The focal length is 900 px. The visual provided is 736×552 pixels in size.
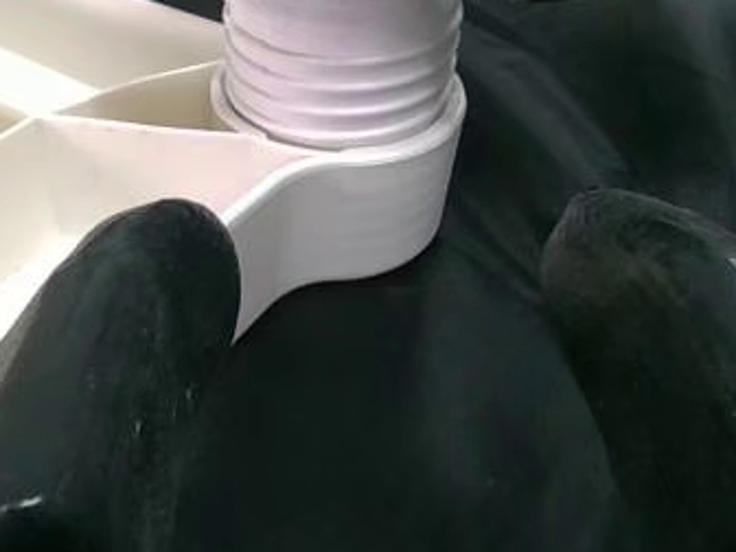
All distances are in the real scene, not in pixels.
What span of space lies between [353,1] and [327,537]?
3.76 inches

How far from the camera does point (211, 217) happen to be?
98 mm

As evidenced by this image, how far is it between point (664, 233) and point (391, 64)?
3.85 inches

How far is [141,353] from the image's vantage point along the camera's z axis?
6.8 cm

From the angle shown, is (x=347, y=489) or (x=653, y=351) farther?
(x=347, y=489)

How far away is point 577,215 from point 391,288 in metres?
0.108

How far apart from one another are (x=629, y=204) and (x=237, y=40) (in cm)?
10.6

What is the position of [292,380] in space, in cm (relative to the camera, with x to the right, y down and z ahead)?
(-1.6, 2.1, 18.0)

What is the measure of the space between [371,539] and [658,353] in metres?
0.095

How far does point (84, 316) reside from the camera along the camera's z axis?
0.224ft

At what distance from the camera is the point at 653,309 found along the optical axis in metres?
0.076

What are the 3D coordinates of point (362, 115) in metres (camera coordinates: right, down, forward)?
(-0.001, -0.032, 0.172)

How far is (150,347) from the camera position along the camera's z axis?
7.0 centimetres

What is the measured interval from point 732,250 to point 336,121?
0.106 meters

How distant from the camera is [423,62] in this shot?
17.2 cm

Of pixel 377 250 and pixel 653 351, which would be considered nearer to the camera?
pixel 653 351

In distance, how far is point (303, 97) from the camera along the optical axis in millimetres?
170

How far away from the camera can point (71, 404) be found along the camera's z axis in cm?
6.1

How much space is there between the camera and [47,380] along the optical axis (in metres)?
0.062

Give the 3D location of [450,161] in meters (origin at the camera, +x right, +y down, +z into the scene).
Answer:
(0.018, -0.026, 0.196)

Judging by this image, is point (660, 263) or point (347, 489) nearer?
point (660, 263)
